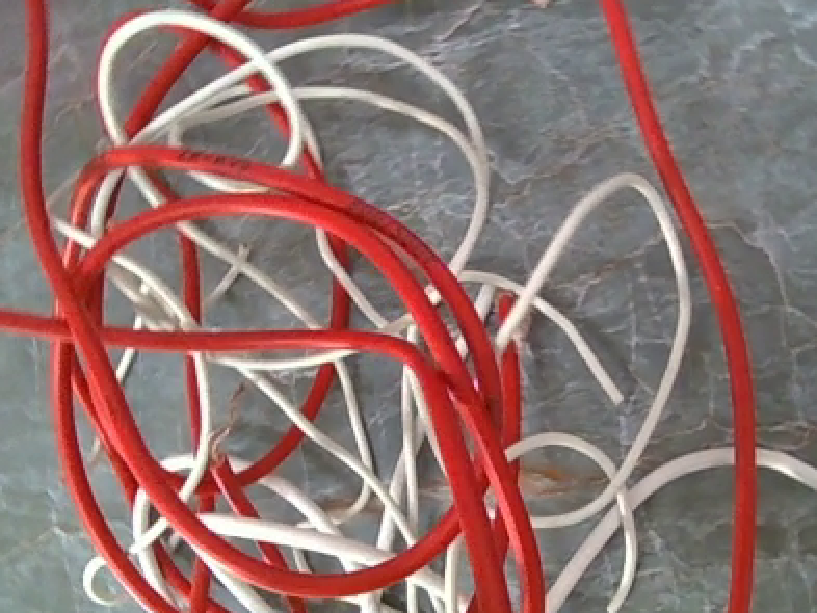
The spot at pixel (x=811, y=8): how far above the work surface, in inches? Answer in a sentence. Measured up from the work surface, the spot at pixel (x=811, y=8) is at 0.0 inches.
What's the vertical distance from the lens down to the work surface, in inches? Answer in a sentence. The camera is 5.5 inches above the work surface.
